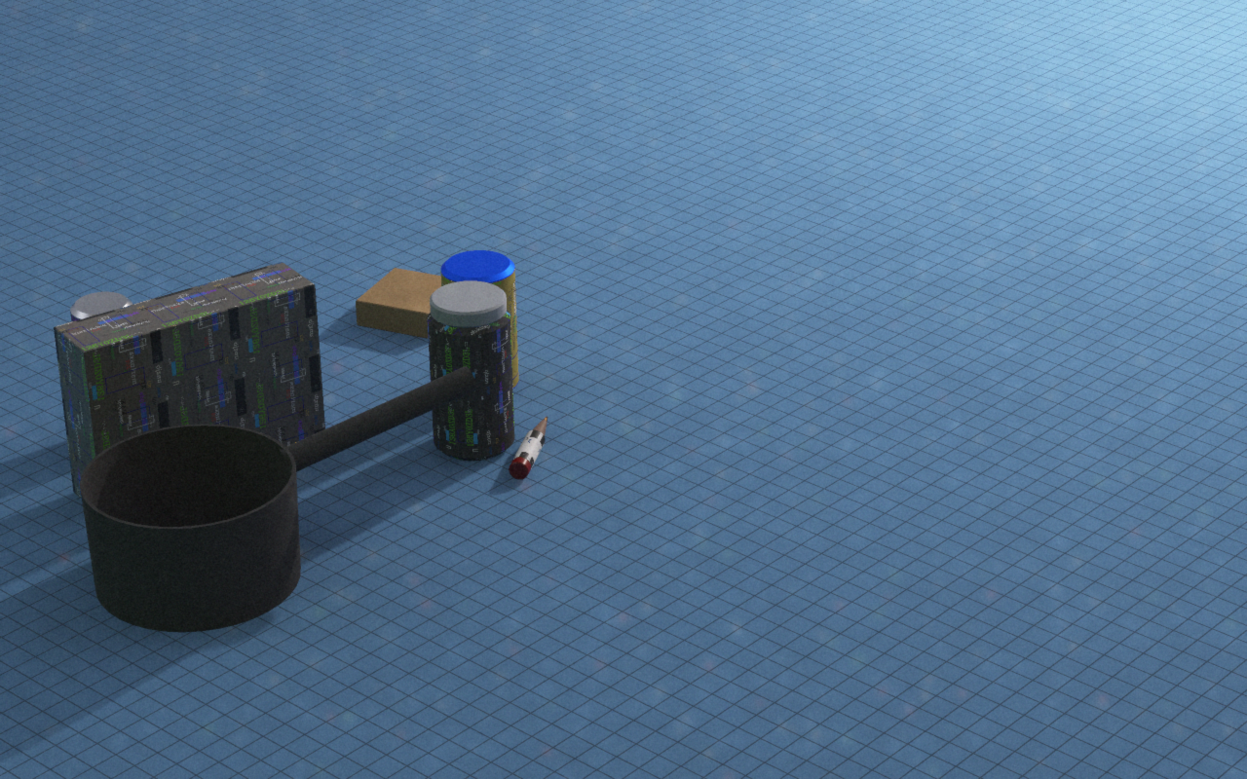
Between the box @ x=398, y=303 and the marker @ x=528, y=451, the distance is 0.30 meters.
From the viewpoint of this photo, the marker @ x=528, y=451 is 2.39 meters away.
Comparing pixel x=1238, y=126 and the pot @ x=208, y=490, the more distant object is pixel x=1238, y=126.
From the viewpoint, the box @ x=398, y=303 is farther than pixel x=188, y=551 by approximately 0.49 meters.
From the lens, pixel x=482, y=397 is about 2.37 meters away.
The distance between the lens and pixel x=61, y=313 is 2.68 meters.
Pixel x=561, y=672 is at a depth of 2.11 meters.
